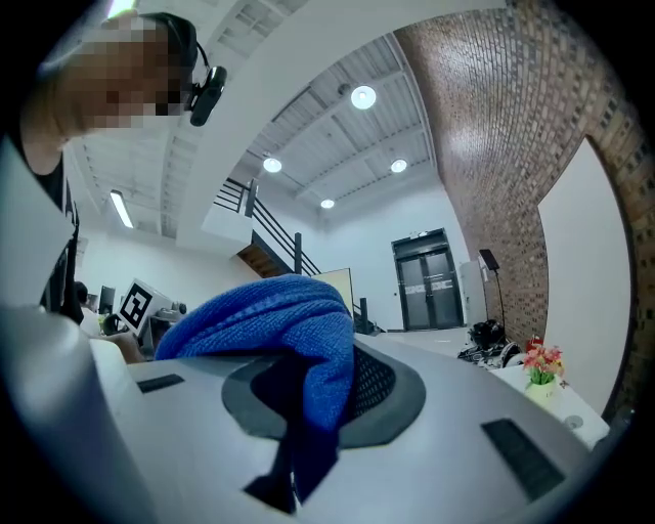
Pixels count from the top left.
### What's the camera's distance to the surface at (260, 142) in feet? A rough figure will do.
14

### Camera-to-surface at (462, 261) range in feet? A rough figure will do.
13

### What's the depth of the surface at (246, 183) in this frame in feet? A rough figure will do.
16

